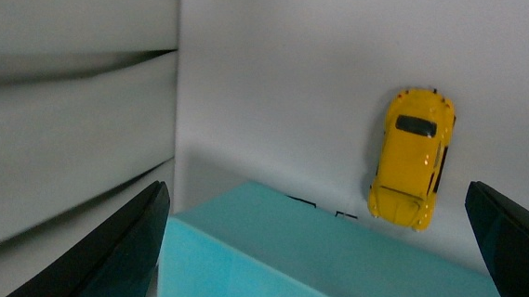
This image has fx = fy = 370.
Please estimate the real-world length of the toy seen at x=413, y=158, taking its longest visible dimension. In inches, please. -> Taking its longest dimension, the toy seen at x=413, y=158 measures about 3.9 inches.
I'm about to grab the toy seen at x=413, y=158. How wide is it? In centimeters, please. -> The width across the toy seen at x=413, y=158 works out to 4.2 centimeters.
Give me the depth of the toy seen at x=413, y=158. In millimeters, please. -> The z-distance from the camera to the toy seen at x=413, y=158 is 241 millimeters.
